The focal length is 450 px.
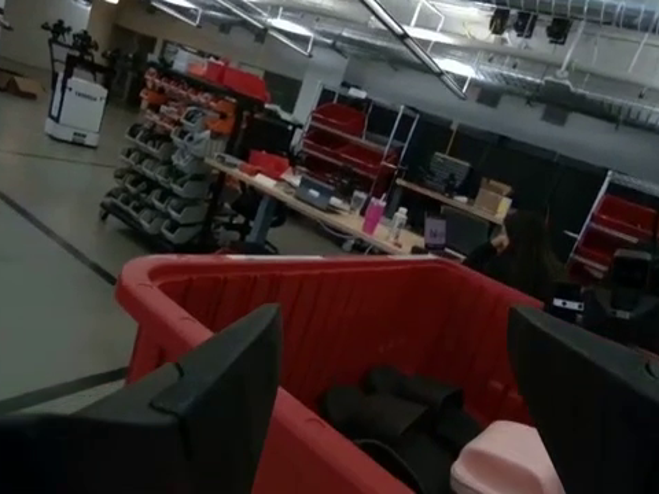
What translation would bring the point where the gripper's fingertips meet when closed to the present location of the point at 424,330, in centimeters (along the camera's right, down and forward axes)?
(13.9, 11.5, 60.7)

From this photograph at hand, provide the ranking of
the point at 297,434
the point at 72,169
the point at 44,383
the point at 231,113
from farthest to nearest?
the point at 72,169, the point at 231,113, the point at 44,383, the point at 297,434

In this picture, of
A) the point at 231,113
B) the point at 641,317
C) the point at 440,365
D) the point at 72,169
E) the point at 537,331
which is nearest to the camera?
the point at 537,331

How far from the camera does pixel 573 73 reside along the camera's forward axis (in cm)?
438.3

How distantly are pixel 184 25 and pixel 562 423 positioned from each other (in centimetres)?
658.4

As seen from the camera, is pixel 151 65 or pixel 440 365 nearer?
pixel 440 365

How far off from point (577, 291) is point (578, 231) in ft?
13.92

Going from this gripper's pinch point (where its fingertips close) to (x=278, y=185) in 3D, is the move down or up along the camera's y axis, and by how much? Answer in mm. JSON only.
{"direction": "up", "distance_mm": 386}

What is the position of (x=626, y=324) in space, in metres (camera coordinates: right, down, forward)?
(0.359, 0.094, 0.511)

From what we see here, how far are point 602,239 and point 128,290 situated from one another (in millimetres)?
4545

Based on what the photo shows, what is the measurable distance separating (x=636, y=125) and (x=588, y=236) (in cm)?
169.0

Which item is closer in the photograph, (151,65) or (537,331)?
(537,331)

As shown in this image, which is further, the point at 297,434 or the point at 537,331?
the point at 297,434

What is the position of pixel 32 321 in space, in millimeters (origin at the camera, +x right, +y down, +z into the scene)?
(-1279, 323, 1977)

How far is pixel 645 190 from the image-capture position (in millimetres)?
4025

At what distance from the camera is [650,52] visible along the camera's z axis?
3.84 m

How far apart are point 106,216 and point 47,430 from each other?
12.874 ft

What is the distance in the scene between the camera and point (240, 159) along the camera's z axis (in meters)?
3.12

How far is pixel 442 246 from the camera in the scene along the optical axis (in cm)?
255.6

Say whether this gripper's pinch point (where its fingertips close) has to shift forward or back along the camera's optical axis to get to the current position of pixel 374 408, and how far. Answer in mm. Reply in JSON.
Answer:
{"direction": "forward", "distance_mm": 400}

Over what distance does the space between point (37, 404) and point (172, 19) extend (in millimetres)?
5472

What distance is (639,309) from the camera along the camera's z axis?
522 mm

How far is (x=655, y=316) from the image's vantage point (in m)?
0.52

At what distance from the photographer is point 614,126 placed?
187.57 inches

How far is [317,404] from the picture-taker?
558 millimetres

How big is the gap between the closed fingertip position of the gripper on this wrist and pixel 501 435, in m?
0.43

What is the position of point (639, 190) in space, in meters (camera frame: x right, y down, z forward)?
(2.963, -0.547, 4.057)
